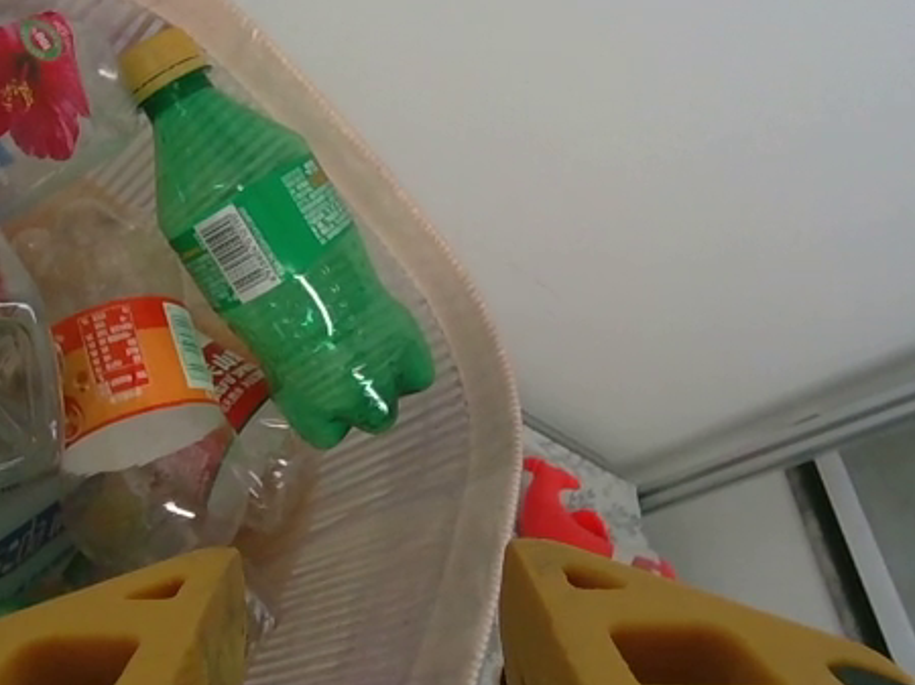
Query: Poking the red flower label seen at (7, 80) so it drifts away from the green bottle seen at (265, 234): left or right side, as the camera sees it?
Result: right
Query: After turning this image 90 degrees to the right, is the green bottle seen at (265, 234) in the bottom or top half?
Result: top
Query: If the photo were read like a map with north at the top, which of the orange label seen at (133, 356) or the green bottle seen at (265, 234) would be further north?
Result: the green bottle
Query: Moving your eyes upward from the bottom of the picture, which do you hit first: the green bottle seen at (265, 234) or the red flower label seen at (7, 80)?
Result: the green bottle
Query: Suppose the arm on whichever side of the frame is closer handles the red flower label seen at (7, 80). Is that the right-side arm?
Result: no
